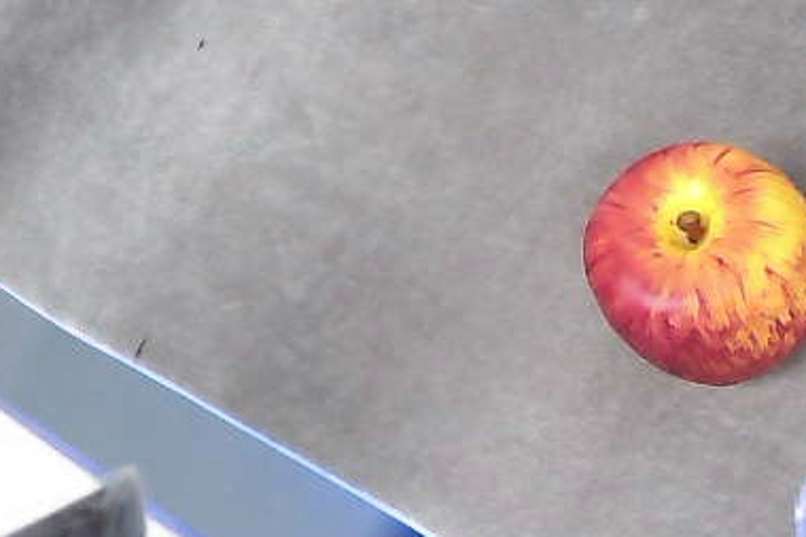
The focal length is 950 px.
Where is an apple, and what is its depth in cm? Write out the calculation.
Pixel: (707, 260)
Edges: (621, 174), (796, 349)
Size in the image = √((796 - 621)² + (349 - 174)²) = 247 px
Physical size ≈ 7.5 cm
Distance = focal length × physical size / size in the image = 950 × 7.5 / 247 = 28.8 cm
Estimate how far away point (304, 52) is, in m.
0.45
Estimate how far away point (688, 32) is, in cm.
37.3
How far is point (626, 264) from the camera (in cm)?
28.3
